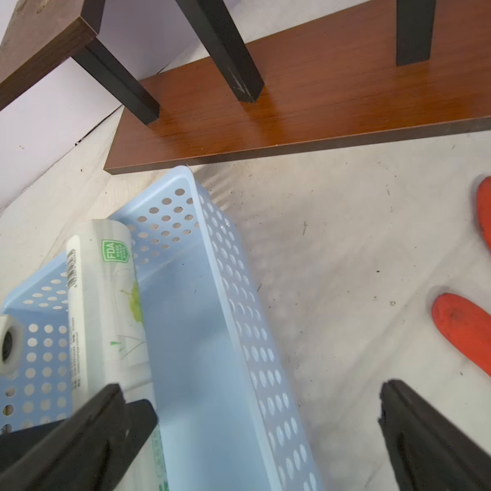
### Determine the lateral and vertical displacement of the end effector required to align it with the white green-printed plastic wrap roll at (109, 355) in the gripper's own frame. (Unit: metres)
Move the gripper 0.091 metres left and 0.052 metres down.

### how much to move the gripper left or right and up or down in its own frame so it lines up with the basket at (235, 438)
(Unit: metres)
In the tool frame, pointing the fingers straight at the basket at (235, 438) calls for a shift of 0.013 metres left and 0.144 metres down.

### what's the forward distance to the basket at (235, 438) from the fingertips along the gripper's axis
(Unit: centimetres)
6.9 centimetres from the fingertips.

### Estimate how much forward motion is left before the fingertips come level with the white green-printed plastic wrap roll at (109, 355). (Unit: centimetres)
Still 6.3 centimetres.

